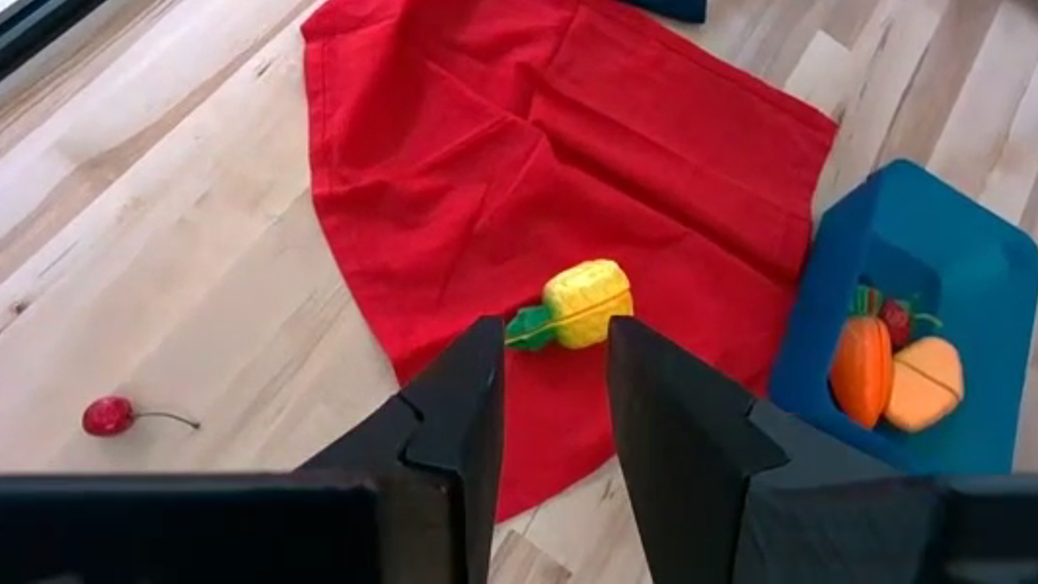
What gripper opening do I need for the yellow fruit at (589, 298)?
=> It measures about 4.7 cm.
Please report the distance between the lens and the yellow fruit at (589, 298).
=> About 36.9 cm.
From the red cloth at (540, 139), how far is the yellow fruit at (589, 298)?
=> Just about 11.7 cm.
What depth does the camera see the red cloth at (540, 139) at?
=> That's 42.2 cm.
